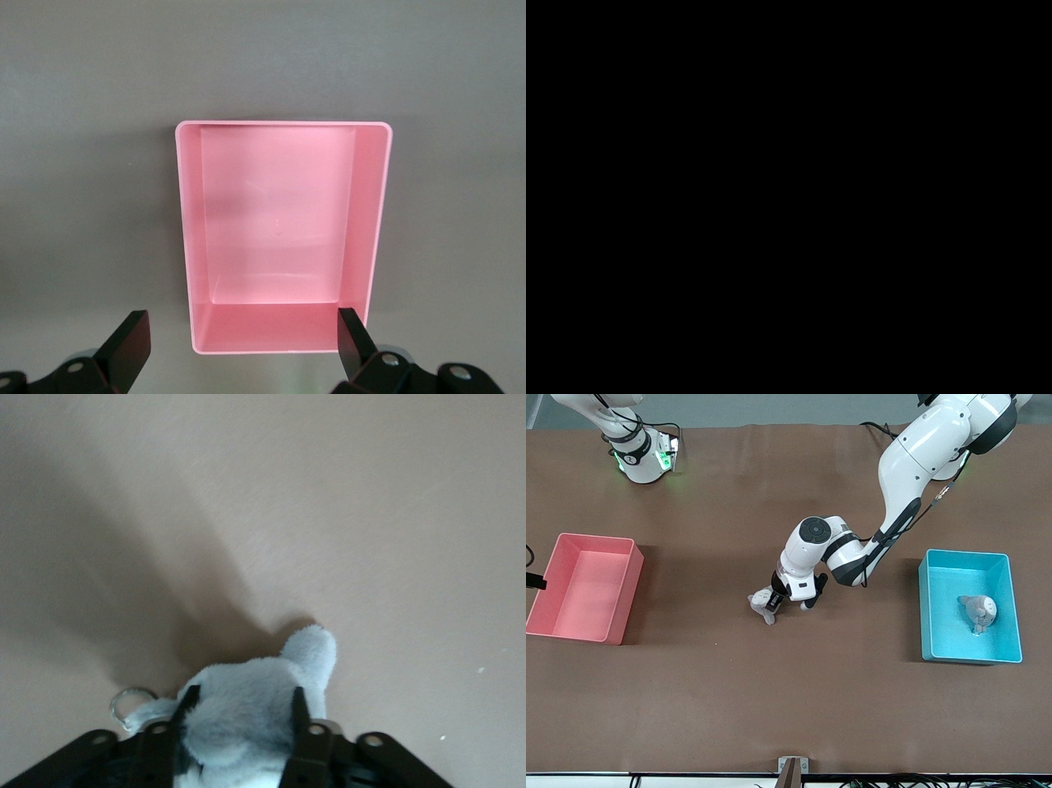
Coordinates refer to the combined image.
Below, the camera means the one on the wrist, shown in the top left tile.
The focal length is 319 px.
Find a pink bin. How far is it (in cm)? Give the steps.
Location: (369, 213)
Opposite edges: (284, 121), (284, 352)
Apparent size = 352 − 121 = 231 px
True size ≈ 32.6 cm
Depth = focal length × true size / apparent size = 319 × 32.6 / 231 = 45.0 cm
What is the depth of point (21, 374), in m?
0.101
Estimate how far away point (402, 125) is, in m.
0.446
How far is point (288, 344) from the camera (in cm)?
46.0
